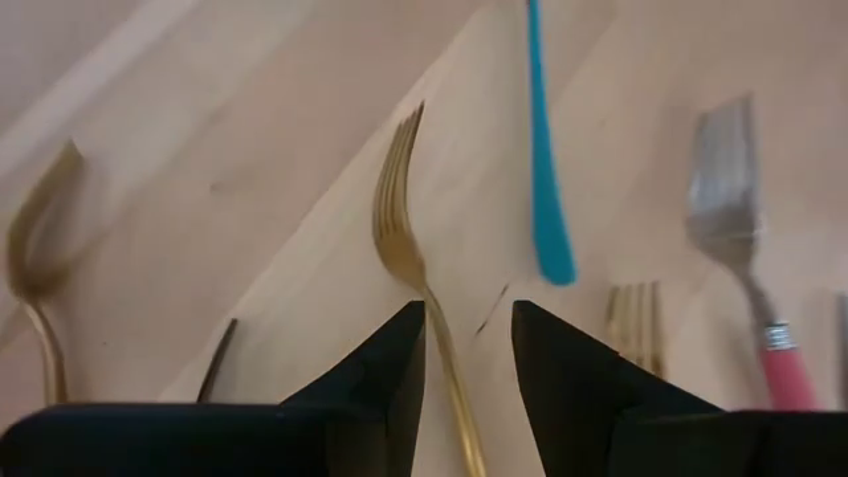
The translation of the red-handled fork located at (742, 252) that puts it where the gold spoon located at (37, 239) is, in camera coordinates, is 24.6cm to the left, 0.5cm up and 2.3cm back.
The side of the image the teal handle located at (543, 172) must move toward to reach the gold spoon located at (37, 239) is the left.
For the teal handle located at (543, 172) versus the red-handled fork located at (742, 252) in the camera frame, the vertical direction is up.
